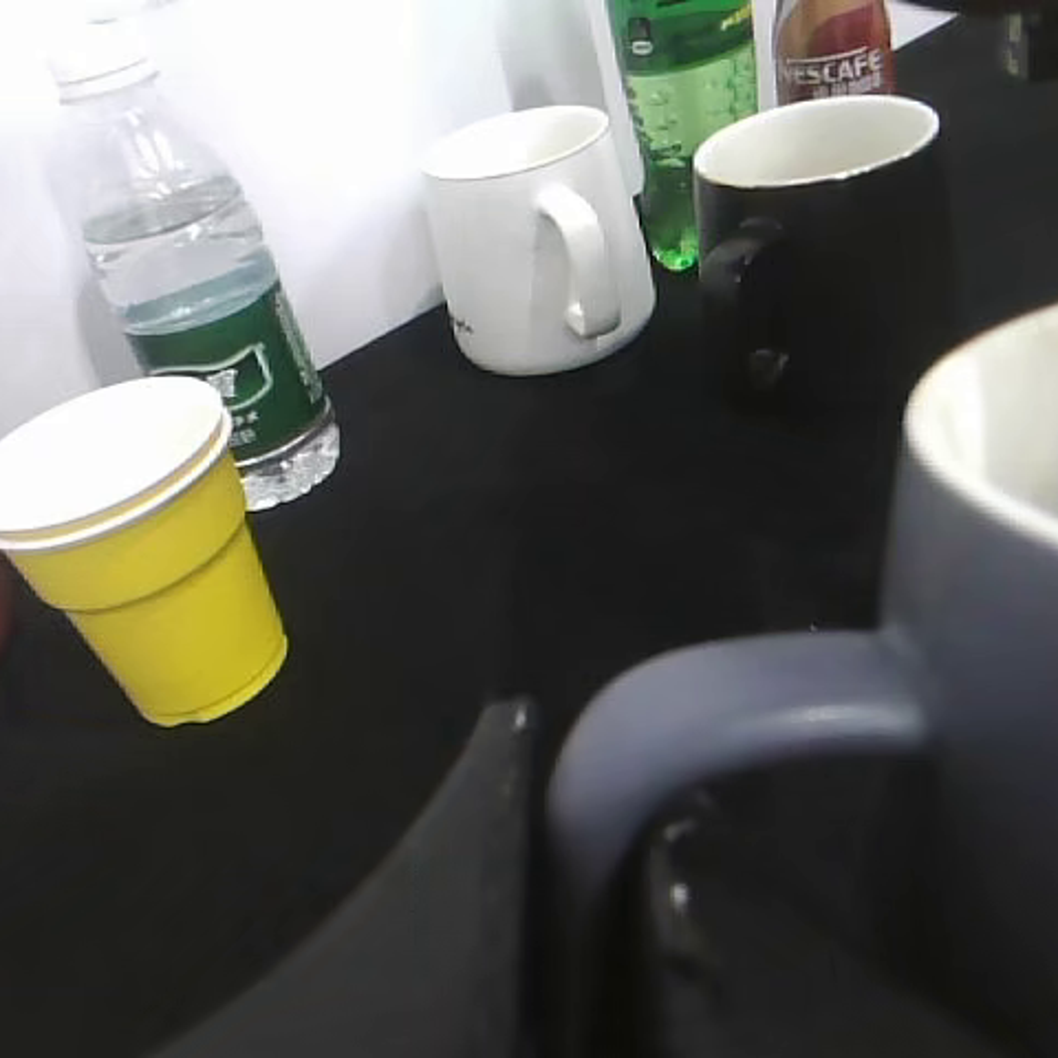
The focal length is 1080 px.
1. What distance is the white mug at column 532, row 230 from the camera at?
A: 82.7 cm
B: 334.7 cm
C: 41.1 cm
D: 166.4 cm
C
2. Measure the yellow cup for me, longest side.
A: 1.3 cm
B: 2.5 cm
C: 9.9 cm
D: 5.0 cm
C
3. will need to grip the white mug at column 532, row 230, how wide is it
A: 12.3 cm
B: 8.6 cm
B
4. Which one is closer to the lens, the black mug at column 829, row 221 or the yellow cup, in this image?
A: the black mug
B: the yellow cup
B
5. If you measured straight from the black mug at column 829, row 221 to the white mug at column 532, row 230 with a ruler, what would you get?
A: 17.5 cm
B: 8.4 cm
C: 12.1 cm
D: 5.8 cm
C
